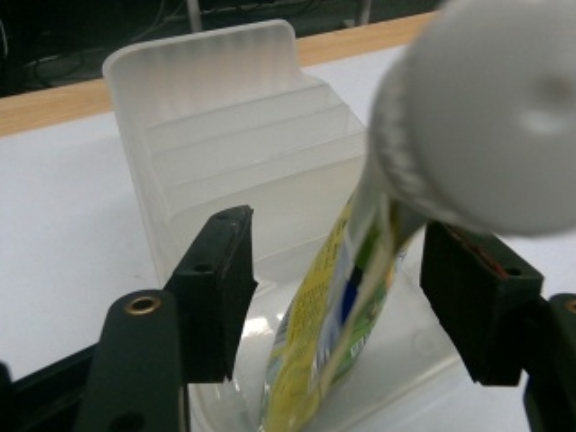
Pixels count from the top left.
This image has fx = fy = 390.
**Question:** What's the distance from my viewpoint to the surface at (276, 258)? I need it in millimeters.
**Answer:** 246 millimeters

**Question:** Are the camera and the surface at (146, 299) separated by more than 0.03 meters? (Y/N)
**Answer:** Y

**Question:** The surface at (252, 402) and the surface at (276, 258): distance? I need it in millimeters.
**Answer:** 85 millimeters

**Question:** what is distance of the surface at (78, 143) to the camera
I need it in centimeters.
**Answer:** 32 centimeters

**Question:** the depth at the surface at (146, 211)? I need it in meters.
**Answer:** 0.16 meters

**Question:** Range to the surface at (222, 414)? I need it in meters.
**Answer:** 0.19 meters

